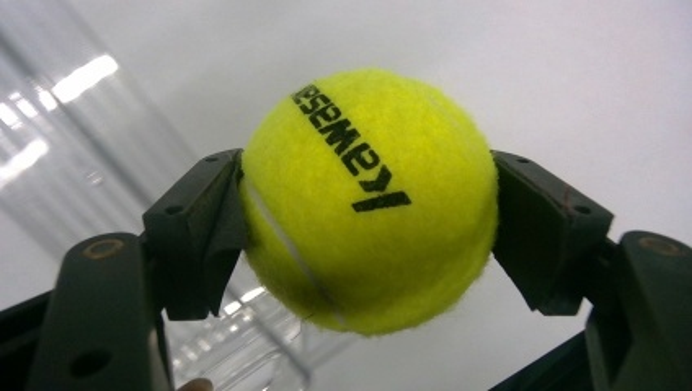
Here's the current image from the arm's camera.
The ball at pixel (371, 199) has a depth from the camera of 74 mm.
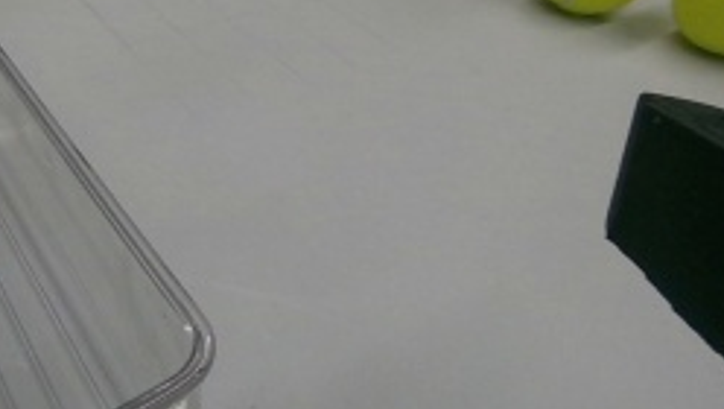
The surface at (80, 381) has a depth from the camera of 164 mm.
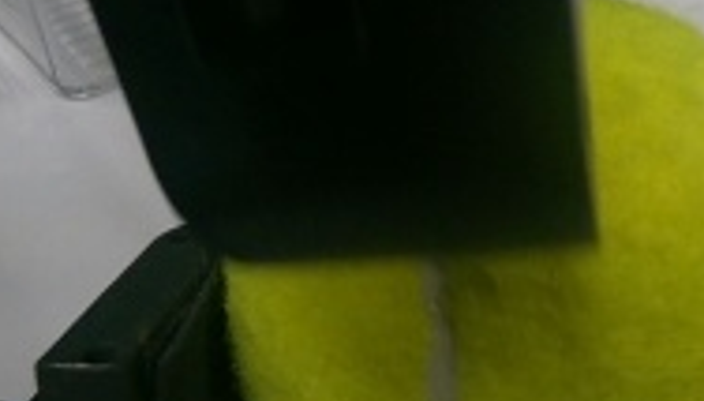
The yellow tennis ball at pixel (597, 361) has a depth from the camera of 53 mm.
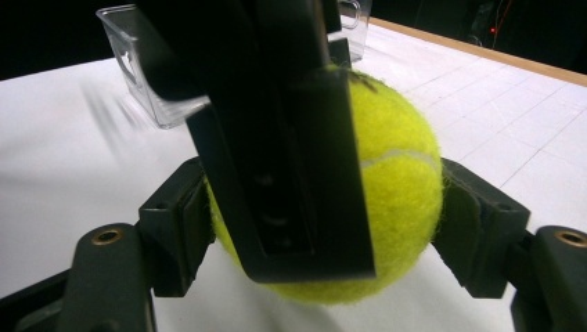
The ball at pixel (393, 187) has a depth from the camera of 54 mm.
